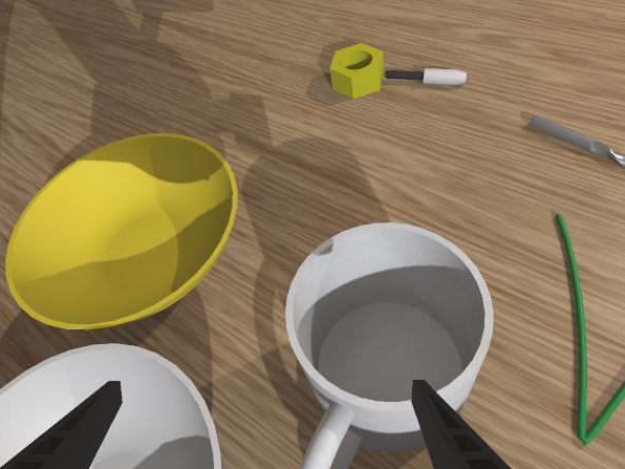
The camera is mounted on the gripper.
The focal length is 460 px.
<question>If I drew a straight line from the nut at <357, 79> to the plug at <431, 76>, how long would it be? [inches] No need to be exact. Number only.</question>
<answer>2</answer>
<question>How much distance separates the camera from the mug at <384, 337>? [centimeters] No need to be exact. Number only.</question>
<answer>25</answer>
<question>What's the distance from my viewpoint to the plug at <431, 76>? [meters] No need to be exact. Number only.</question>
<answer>0.35</answer>
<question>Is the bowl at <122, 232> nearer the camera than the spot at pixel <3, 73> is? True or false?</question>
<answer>true</answer>
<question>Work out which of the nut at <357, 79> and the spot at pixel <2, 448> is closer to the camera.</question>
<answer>spot at pixel <2, 448></answer>
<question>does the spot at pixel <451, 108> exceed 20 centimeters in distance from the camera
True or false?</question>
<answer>true</answer>
